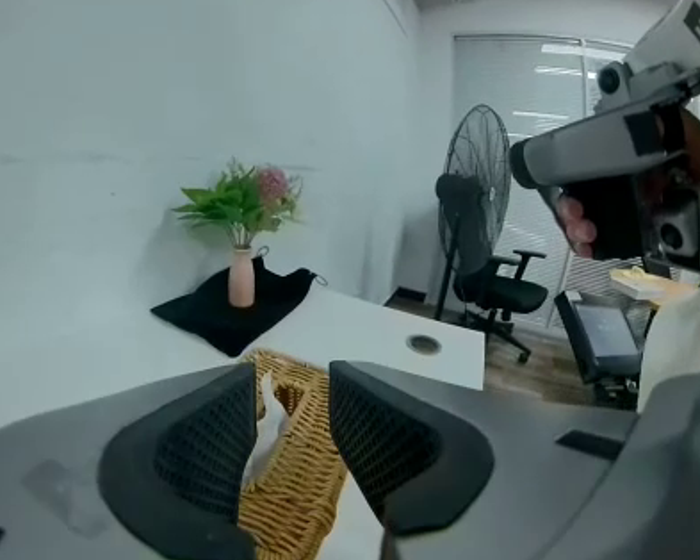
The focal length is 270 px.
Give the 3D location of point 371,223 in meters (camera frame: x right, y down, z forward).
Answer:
(0.127, -0.315, 1.525)

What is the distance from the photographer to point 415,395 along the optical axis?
78 mm

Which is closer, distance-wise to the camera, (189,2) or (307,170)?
(189,2)

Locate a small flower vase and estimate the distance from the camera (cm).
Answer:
[239,275], 52.5 cm

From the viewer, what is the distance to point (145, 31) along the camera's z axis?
258mm

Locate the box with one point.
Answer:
(296,489)

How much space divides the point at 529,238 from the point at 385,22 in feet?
6.35

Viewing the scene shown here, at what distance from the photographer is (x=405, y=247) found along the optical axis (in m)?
2.49

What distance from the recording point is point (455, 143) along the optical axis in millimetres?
1043

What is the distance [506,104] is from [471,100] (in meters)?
0.30

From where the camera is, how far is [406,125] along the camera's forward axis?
1798 mm

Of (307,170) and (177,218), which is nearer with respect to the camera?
(177,218)

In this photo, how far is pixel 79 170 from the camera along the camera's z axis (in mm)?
261

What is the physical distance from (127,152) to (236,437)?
0.50m

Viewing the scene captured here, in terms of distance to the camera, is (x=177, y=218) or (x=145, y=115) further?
(x=177, y=218)

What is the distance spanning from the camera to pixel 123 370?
30.1 cm

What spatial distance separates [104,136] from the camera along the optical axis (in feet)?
0.91

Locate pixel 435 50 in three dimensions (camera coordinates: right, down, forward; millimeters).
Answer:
(852, -1905, 1844)

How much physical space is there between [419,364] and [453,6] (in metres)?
2.86
